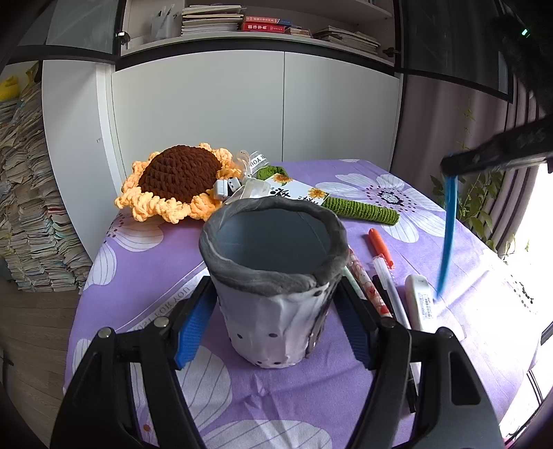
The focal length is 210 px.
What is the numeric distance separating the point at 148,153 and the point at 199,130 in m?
0.170

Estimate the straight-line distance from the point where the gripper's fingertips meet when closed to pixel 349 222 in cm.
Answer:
17.9

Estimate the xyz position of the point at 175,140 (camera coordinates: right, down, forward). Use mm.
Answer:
(-295, -246, 523)

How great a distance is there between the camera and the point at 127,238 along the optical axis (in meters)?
0.234

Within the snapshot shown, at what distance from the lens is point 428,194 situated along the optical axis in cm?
71.4

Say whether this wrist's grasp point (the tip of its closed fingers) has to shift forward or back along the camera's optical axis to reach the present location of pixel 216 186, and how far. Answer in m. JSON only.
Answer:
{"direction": "forward", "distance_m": 0.118}

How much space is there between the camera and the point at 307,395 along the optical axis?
0.349ft

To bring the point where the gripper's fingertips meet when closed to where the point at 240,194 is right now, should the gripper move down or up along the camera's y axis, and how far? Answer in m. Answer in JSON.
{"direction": "up", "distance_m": 0.069}

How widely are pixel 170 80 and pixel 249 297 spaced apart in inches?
24.12

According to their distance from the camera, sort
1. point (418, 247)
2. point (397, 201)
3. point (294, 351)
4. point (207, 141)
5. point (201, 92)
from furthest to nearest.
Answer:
point (207, 141), point (201, 92), point (397, 201), point (418, 247), point (294, 351)

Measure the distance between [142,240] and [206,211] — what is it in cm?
9.7

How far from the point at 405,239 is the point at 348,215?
8.6cm

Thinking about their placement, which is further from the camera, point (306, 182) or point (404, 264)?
point (306, 182)

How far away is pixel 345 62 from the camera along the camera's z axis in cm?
53.0

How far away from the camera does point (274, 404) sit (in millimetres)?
101

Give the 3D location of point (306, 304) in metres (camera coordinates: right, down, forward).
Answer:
(0.011, 0.030, 0.077)

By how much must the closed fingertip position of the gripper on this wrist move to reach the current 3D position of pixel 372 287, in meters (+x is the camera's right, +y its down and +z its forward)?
(0.084, 0.020, 0.040)

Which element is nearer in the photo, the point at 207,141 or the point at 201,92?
the point at 201,92

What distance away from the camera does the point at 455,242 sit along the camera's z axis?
9.45 inches

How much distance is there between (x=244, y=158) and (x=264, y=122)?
35.3 centimetres

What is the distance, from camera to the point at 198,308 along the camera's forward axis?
87 mm

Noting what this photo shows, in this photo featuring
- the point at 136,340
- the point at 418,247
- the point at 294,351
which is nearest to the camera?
the point at 136,340

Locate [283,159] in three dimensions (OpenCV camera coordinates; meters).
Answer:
(0.019, -0.219, 0.678)

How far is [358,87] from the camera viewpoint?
1.955ft

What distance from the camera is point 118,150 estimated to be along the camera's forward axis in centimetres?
46.3

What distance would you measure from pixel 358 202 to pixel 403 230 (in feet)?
0.260
